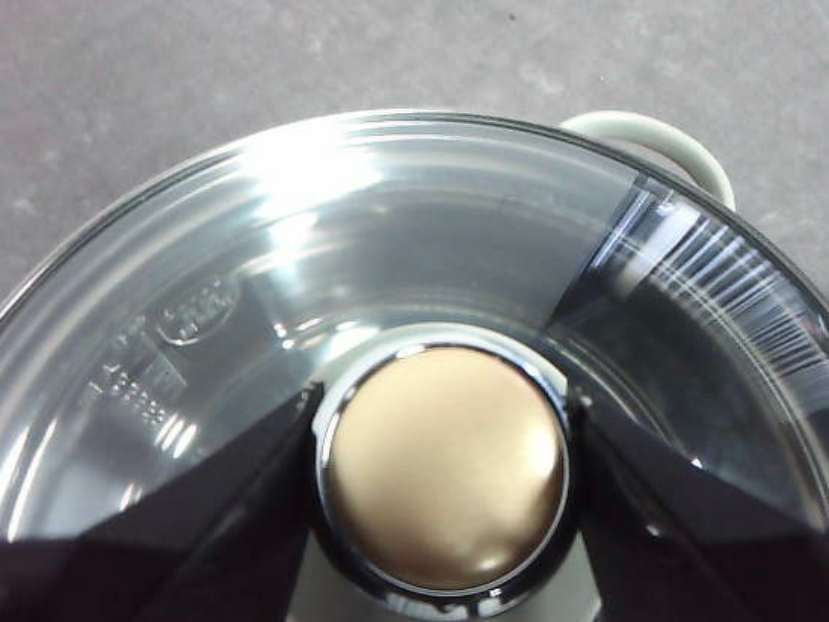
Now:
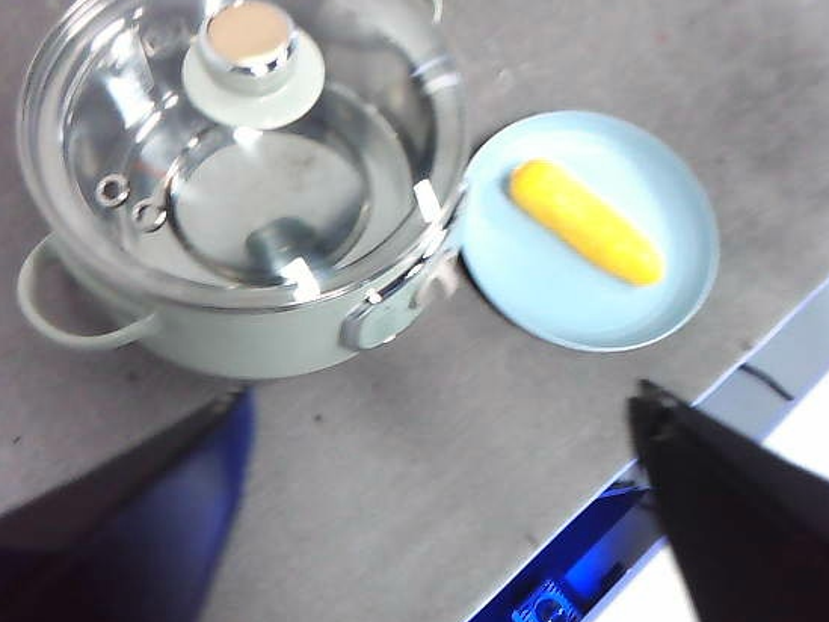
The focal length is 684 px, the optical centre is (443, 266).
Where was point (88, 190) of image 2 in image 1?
out of view
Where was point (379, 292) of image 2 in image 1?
out of view
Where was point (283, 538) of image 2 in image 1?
out of view
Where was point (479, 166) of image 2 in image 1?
hidden
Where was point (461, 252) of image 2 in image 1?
hidden
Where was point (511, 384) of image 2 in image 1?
out of view
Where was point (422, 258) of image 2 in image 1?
out of view
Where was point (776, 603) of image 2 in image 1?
on the gripper
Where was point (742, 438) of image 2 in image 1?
on the gripper
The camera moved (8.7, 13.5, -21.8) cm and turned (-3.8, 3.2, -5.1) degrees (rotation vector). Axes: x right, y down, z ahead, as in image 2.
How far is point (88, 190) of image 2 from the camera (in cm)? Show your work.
Match in image 1: out of view, so can't triangulate
Estimated depth ≈ 36.9 cm
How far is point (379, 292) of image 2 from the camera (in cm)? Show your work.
Match in image 1: out of view, so can't triangulate
Estimated depth ≈ 36.3 cm
